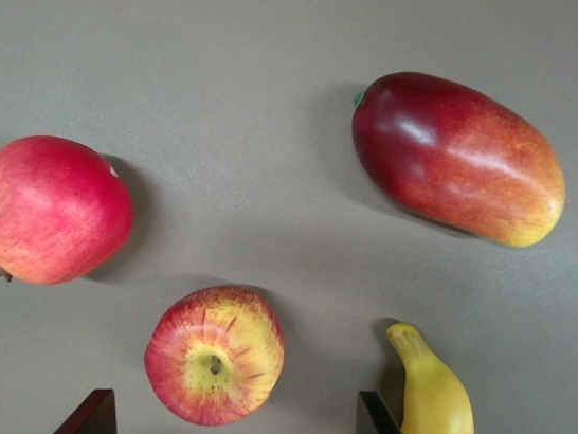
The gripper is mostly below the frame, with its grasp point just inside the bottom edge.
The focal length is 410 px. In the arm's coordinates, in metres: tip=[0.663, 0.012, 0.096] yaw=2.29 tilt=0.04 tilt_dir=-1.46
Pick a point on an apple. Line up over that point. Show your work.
Apple: at (215, 355)
Spot straight below the gripper: (243, 381)
Error right in the image ≈ -0.014 m
Error up in the image ≈ 0.011 m
Image right, in the arm's axes = (cos(yaw), sin(yaw)) = (cos(2.29), sin(2.29)) = (-0.659, 0.752)
Image up, in the arm's axes = (-sin(yaw), cos(yaw)) = (-0.752, -0.659)
Move = error right × image right + error up × image up = -0.014 × (-0.659, 0.752) + 0.011 × (-0.752, -0.659) = (0.001, -0.018) m
Target = tip + move = (0.663, 0.012) + (0.001, -0.018) = (0.664, -0.006) m
Distance to move = √(0.001² + (-0.018)²) = 0.018 m
Lined up before moving (within 0.02 m)? 0.018 < 0.02, so yes
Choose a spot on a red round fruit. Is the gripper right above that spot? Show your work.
Red round fruit: at (49, 209)
Spot straight below the gripper: (243, 381)
Error right in the image ≈ -0.087 m
Error up in the image ≈ 0.086 m
Image right, in the arm's axes = (cos(yaw), sin(yaw)) = (cos(2.29), sin(2.29)) = (-0.659, 0.752)
Image up, in the arm's axes = (-sin(yaw), cos(yaw)) = (-0.752, -0.659)
Move = error right × image right + error up × image up = -0.087 × (-0.659, 0.752) + 0.086 × (-0.752, -0.659) = (-0.007, -0.122) m
Target = tip + move = (0.663, 0.012) + (-0.007, -0.122) = (0.656, -0.110) m
Distance to move = √((-0.007)² + (-0.122)²) = 0.122 m
Lined up (within 0.02 m)? 0.122 ≥ 0.02, so no
